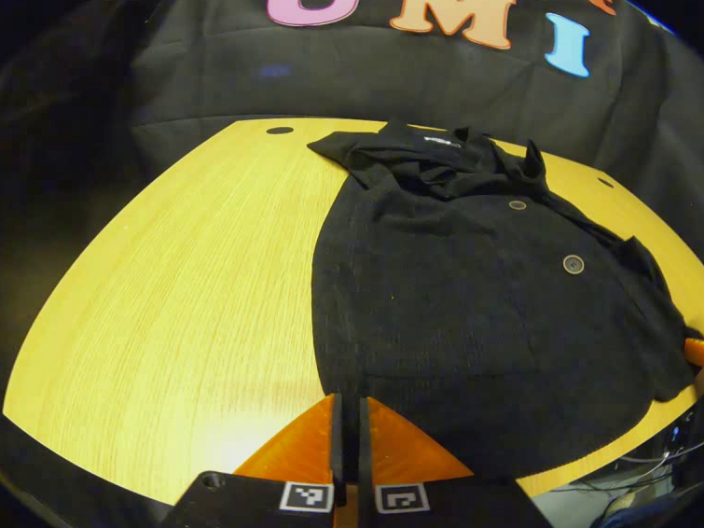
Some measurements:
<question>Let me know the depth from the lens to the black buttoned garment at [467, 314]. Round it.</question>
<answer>7 inches</answer>
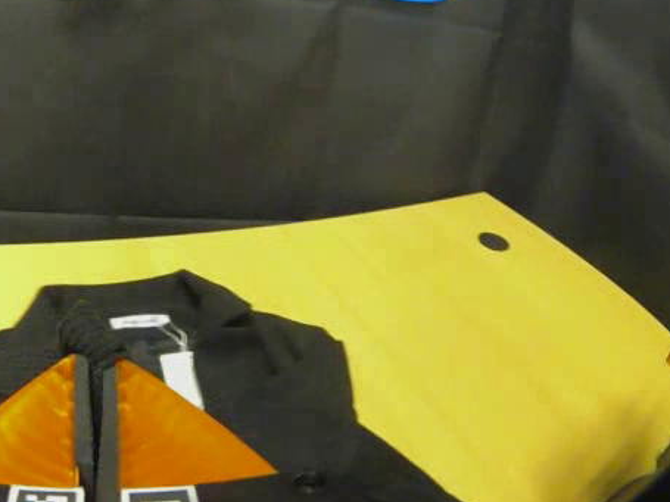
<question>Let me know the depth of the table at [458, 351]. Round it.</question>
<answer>18 inches</answer>
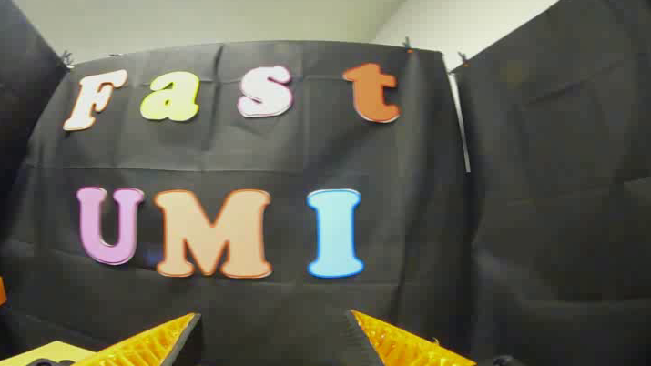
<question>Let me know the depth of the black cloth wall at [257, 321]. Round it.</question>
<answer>29 inches</answer>
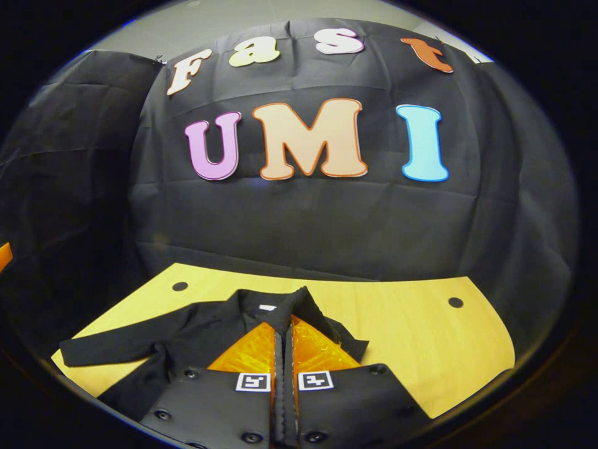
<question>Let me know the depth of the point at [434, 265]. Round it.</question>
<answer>22 inches</answer>
